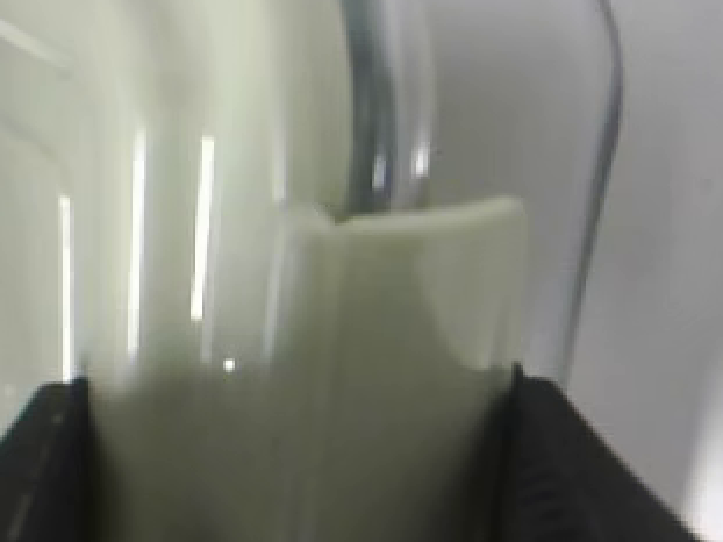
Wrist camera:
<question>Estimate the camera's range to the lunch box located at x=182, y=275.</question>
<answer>About 9.5cm.</answer>
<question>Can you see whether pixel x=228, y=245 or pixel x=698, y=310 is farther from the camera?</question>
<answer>Pixel x=698, y=310.</answer>
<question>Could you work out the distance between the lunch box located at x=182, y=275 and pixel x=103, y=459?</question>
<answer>About 2.1cm.</answer>
